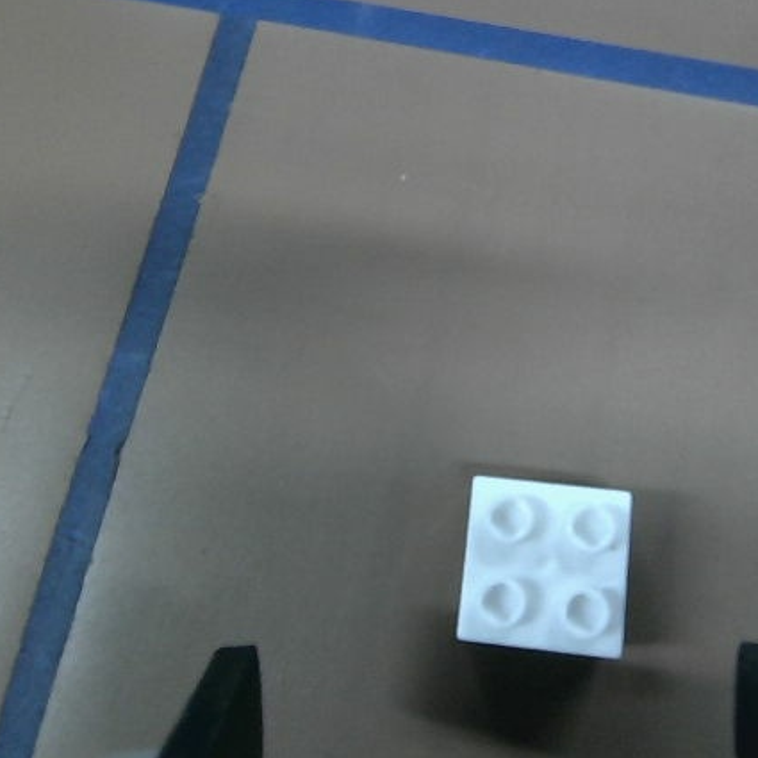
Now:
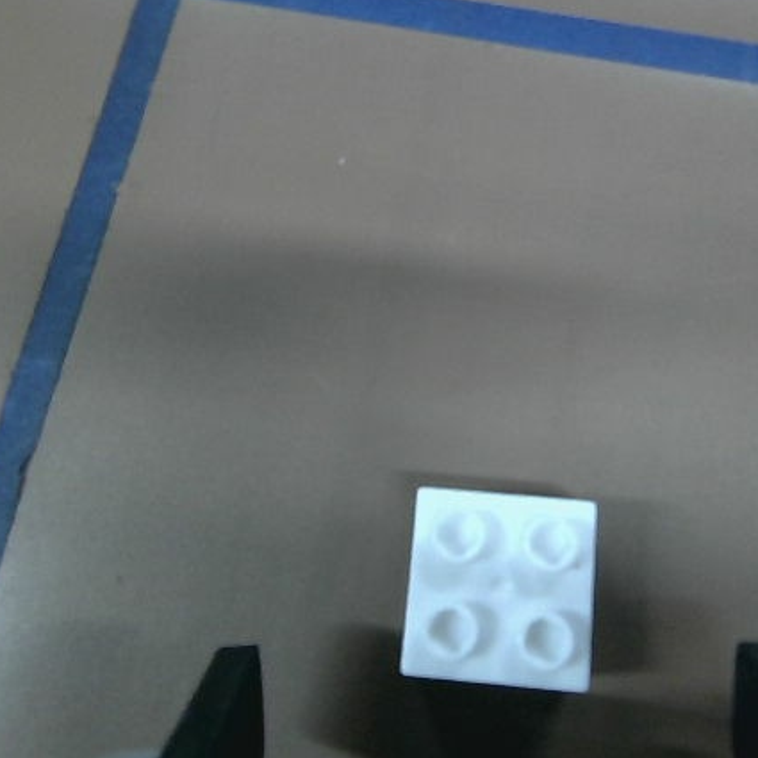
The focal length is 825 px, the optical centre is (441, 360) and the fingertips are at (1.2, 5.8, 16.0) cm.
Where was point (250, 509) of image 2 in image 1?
[320, 490]
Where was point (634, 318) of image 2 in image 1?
[666, 324]
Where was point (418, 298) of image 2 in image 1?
[472, 300]
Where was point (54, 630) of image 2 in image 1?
[146, 594]
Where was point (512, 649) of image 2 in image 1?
[555, 620]
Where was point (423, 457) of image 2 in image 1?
[477, 446]
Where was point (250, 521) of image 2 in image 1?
[320, 502]
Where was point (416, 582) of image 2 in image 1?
[471, 559]
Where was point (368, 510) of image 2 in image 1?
[427, 494]
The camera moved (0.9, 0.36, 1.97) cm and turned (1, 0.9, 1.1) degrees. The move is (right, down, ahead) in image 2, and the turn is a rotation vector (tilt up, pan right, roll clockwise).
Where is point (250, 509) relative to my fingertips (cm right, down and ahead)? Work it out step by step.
Same point in image 1: (320, 490)
Lens distortion: small
With the camera's turn undone = (320, 490) rotated by (-1, -0.9, -1.1) degrees = (309, 508)
Disparity in x = 309 − 250 = 59 px
Pixels from centre = 309 − 441 = -132 px
Depth = (focal length × move right − pixels from centre × move ahead) ÷ disparity = (825 × 0.9 − (-132) × 1.97) ÷ 59 = (742.5 − (-260.04)) ÷ 59 = 1002.54 ÷ 59 = 17.0 cm
Right of the camera = (x − centre x) × depth ÷ focal length = (250 − 441) × 17.0 ÷ 825 = -3.9 cm
Down from the camera = (y − centre y) × depth ÷ focal length = (509 − 360) × 17.0 ÷ 825 = 3.1 cm
From the fingertips = (right, down, depth) − fingertips = (-3.9, 3.1, 17.0) − (1.2, 5.8, 16.0) = (-5.1, -2.7, 1.0) cm
If I closed now, would that point be between the fingertips? no
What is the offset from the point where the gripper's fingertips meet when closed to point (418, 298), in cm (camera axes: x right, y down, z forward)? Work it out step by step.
Same point in image 1: (472, 300)
Lens distortion: small
With the camera's turn undone = (472, 300) rotated by (-1, -0.9, -1.1) degrees = (458, 314)
Disparity in x = 458 − 418 = 40 px
Pixels from centre = 458 − 441 = 17 px
Depth = (focal length × move right − pixels from centre × move ahead) ÷ disparity = (825 × 0.9 − 17 × 1.97) ÷ 40 = (742.5 − 33.49) ÷ 40 = 709.01 ÷ 40 = 17.7 cm
Right of the camera = (x − centre x) × depth ÷ focal length = (418 − 441) × 17.7 ÷ 825 = -0.5 cm
Down from the camera = (y − centre y) × depth ÷ focal length = (298 − 360) × 17.7 ÷ 825 = -1.3 cm
From the fingertips = (right, down, depth) − fingertips = (-0.5, -1.3, 17.7) − (1.2, 5.8, 16.0) = (-1.7, -7.1, 1.7) cm
If I closed now, would that point be between the fingertips? no
